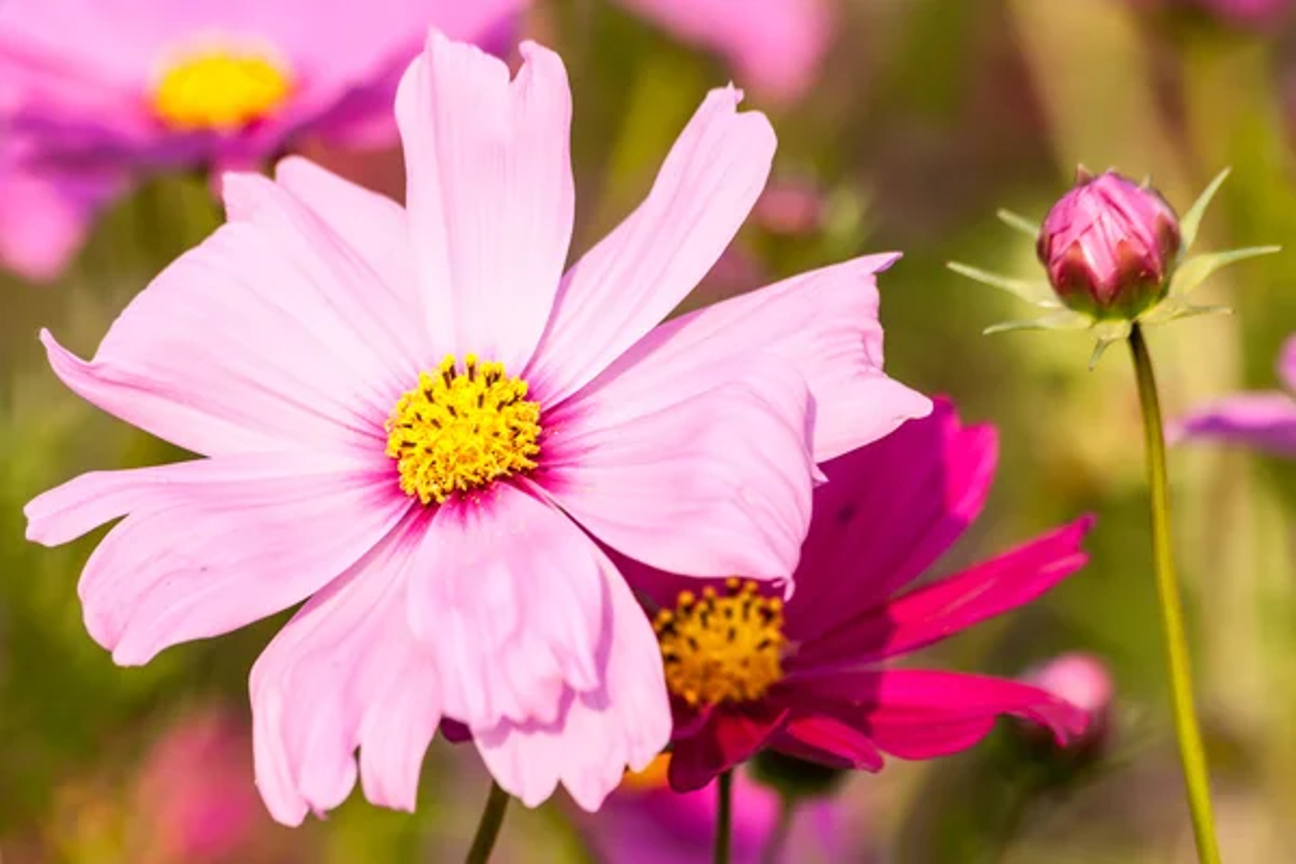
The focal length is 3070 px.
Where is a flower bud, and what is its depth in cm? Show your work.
Position in the image: (1109, 247)
Opposite edges: (1102, 173), (1115, 318)
Size in the image = √((1115 - 1102)² + (318 - 173)²) = 146 px
True size ≈ 1.2 cm
Depth = focal length × true size / size in the image = 3070 × 1.2 / 146 = 25.2 cm
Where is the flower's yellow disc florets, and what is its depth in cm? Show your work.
Position in the image: (463, 430)
Opposite edges: (398, 461), (536, 402)
Size in the image = √((536 - 398)² + (461 - 402)²) = 150 px
True size ≈ 1.3 cm
Depth = focal length × true size / size in the image = 3070 × 1.3 / 150 = 26.6 cm
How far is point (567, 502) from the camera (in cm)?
26.0
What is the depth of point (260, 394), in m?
0.27
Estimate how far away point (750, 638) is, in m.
0.29
